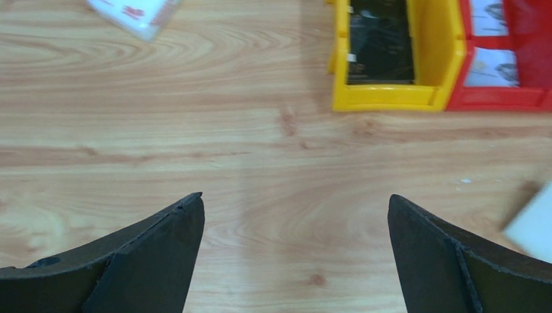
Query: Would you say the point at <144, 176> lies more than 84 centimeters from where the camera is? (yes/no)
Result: No
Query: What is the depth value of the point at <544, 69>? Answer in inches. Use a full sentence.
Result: From where the picture was taken, the point at <544, 69> is about 13.1 inches away.
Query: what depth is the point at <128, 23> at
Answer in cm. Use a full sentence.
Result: Relative to the camera, the point at <128, 23> sits at a depth of 35.5 centimeters.
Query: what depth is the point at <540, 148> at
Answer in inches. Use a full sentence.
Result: Relative to the camera, the point at <540, 148> sits at a depth of 14.2 inches.
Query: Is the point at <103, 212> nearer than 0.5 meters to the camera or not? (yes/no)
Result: Yes
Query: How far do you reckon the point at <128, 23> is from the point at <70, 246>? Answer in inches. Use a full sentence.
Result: Measured in 3D, the distance from the point at <128, 23> to the point at <70, 246> is 9.2 inches.
